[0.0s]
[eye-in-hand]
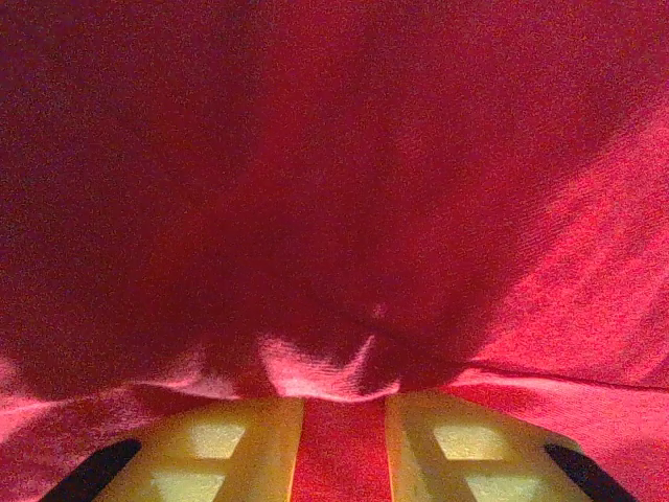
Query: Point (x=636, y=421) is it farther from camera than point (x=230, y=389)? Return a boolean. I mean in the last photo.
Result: true
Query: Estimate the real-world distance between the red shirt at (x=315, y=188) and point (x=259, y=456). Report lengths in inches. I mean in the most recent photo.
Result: around 1.6 in
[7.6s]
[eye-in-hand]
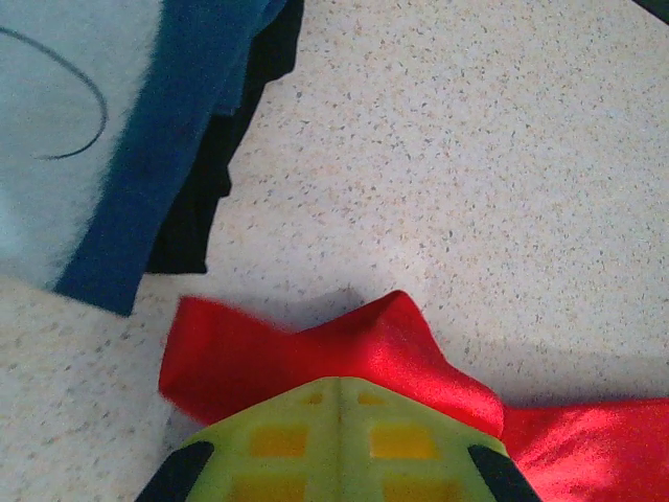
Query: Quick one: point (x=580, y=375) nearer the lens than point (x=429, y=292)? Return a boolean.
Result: false
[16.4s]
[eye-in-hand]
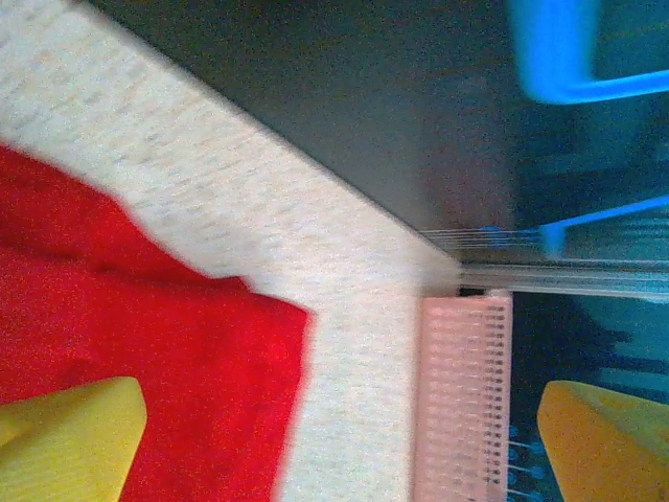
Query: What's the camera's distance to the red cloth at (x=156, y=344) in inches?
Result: around 5.8 in
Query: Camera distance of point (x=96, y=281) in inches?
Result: around 5.2 in
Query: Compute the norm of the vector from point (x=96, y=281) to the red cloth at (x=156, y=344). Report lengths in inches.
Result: around 1.2 in
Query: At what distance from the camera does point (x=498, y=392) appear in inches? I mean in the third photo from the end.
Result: around 3.3 in
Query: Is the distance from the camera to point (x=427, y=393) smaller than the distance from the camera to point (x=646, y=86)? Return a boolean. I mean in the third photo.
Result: false
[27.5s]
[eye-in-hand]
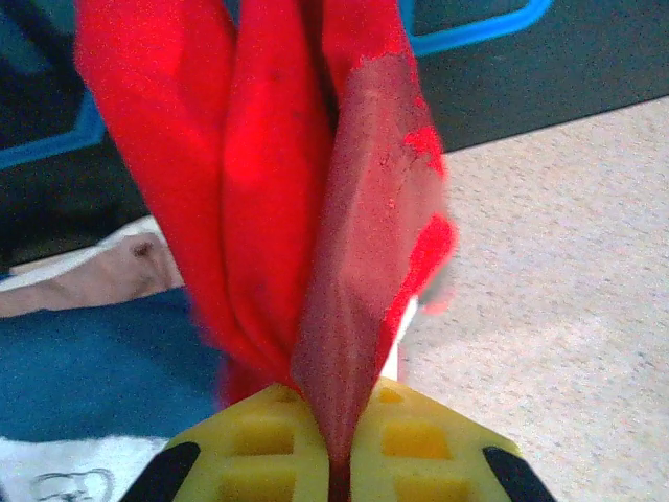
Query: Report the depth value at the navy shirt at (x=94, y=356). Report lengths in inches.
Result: around 9.9 in
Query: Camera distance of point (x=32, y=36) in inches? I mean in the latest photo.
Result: around 10.1 in
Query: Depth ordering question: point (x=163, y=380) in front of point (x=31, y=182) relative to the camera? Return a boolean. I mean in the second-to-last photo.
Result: false
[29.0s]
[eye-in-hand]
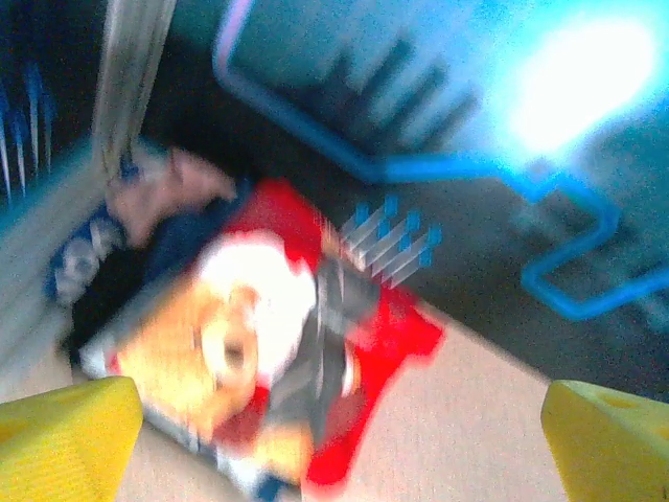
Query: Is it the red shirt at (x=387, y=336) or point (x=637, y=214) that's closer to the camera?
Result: the red shirt at (x=387, y=336)
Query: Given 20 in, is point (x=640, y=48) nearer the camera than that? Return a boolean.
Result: true
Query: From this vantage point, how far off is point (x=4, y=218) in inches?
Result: around 15.7 in
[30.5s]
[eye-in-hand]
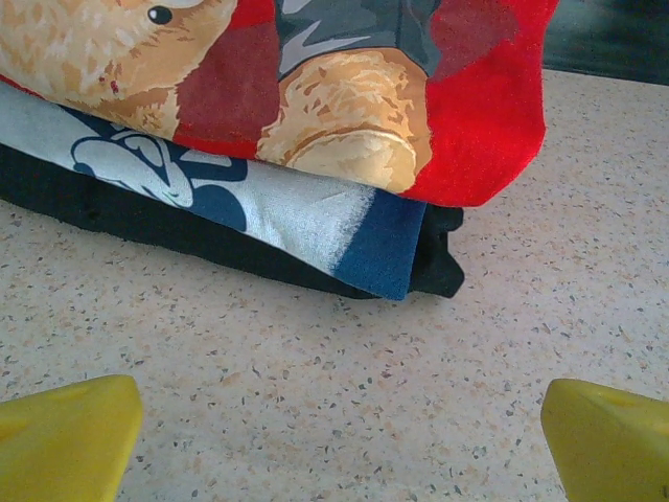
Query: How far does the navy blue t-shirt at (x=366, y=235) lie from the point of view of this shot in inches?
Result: around 6.1 in
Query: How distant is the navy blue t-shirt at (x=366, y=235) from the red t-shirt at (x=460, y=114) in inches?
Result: around 2.1 in
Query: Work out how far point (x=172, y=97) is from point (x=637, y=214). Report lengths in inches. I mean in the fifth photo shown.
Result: around 21.8 in
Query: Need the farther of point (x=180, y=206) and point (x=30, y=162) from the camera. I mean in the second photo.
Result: point (x=180, y=206)
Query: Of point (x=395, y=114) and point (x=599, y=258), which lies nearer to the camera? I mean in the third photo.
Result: point (x=395, y=114)
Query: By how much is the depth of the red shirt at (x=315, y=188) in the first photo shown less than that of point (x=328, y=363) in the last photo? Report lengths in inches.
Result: 4.5 in
